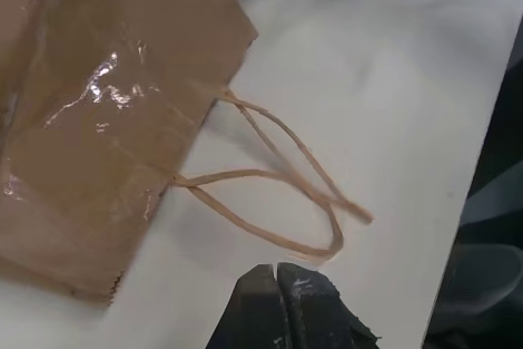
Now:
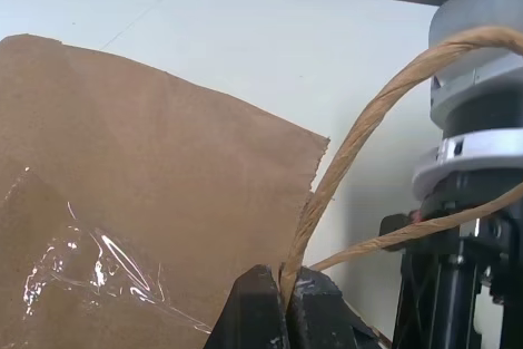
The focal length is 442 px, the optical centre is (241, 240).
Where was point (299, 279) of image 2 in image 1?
on the gripper
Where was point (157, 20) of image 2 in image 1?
out of view
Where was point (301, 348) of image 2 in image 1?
on the gripper
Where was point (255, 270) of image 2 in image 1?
on the gripper
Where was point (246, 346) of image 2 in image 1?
on the gripper
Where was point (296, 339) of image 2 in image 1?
on the gripper
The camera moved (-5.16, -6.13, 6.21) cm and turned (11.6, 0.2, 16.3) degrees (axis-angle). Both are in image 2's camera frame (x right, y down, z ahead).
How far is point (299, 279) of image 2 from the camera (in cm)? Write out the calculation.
Same point in image 1: it moves with the camera, so can't triangulate
Estimated depth ~ 8.0 cm
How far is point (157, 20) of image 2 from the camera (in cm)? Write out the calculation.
Same point in image 1: out of view, so can't triangulate
Estimated depth ~ 45.1 cm
